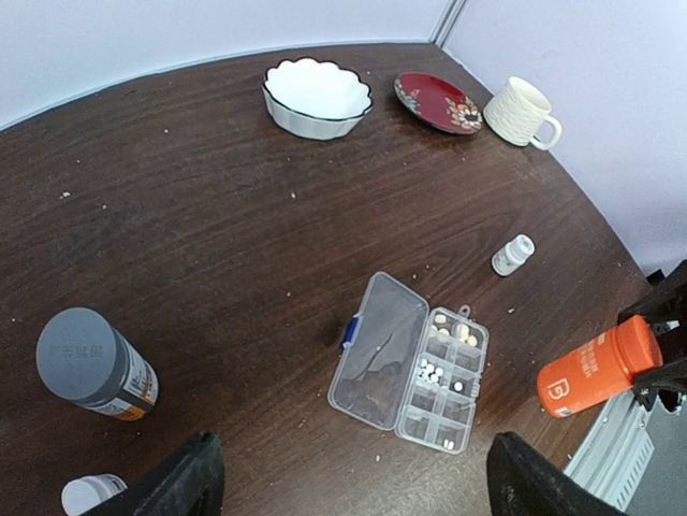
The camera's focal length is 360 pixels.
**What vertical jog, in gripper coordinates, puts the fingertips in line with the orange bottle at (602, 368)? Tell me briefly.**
Shift 77 mm down.

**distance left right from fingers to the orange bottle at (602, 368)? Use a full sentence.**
The side-to-side move that centers the gripper on the orange bottle at (602, 368) is 191 mm right.

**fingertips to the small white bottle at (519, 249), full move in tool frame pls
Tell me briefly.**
Go 177 mm right, 46 mm down and 282 mm forward.

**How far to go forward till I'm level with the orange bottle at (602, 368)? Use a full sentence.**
Projected onto the approach axis, the distance from the fingertips to the orange bottle at (602, 368) comes to 115 mm.

